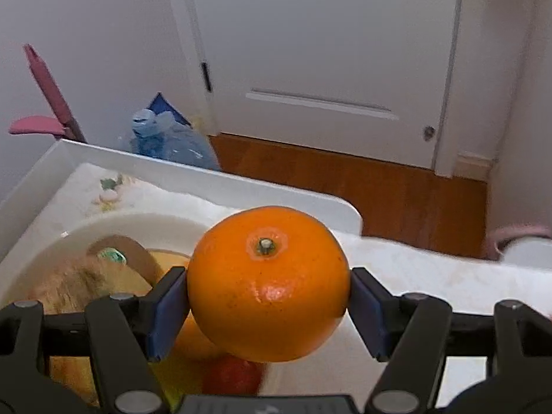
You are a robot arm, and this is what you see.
Hey, how wide's the orange at (267, 273)?
1: 1.3 cm
2: 4.8 cm
3: 2.5 cm
4: 0.7 cm
Answer: 2: 4.8 cm
closer to camera: the orange at (267, 273) or the cherry tomato at (228, 376)?
1: the orange
2: the cherry tomato
Answer: 1: the orange
